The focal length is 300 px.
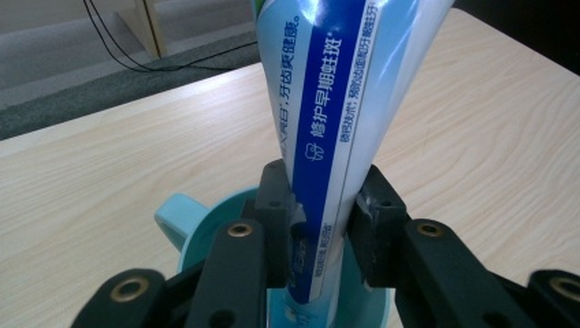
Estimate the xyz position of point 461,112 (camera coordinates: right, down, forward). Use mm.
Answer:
(203, -61, 350)

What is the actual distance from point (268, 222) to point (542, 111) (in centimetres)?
44.3

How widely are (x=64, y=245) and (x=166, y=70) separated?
4.356 feet

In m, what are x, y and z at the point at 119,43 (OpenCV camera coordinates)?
(-0.840, -0.598, 1.452)

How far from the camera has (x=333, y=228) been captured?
0.088 meters

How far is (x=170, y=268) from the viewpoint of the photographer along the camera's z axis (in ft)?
0.698

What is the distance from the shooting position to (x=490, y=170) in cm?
30.2

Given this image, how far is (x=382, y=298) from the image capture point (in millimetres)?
100

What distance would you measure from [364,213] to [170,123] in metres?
0.259

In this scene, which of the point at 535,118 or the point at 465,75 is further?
the point at 465,75

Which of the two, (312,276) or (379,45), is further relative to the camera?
(312,276)

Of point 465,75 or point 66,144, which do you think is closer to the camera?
point 66,144

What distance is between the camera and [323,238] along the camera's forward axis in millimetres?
89

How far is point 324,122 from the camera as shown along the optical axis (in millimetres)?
74

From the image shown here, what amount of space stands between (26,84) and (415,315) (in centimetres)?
165.4

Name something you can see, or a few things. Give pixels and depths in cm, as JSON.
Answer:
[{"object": "teal cup", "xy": [205, 226], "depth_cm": 11.5}]

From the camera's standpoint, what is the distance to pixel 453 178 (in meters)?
0.290

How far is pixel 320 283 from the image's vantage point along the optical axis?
9.6 centimetres
